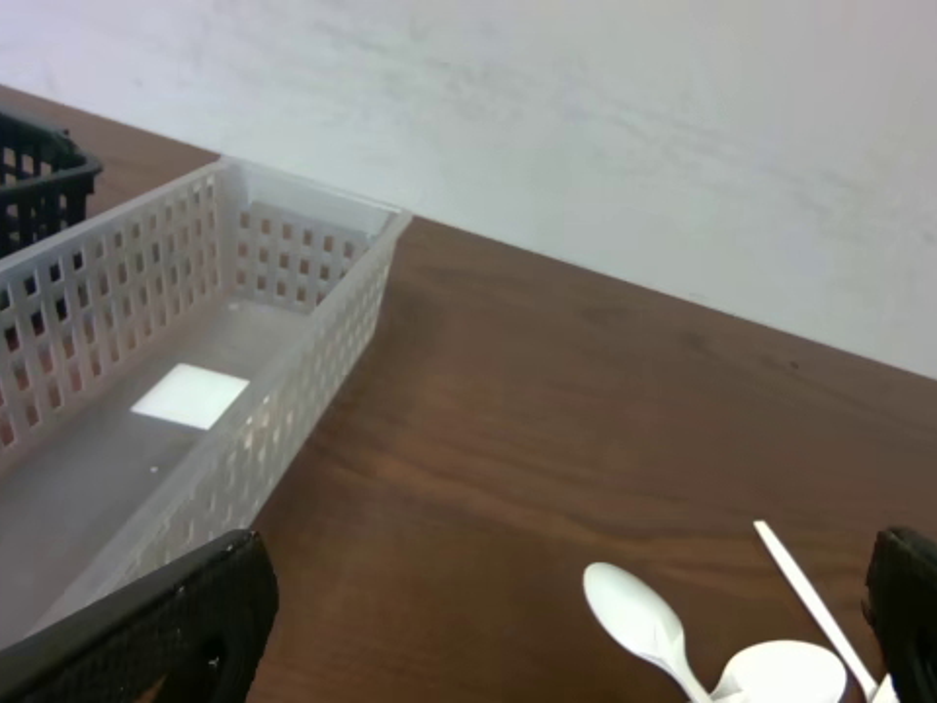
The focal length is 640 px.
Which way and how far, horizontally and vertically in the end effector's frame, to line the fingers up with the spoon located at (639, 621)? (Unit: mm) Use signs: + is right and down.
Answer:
(37, 165)
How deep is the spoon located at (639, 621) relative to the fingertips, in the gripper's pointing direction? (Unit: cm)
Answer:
14.2
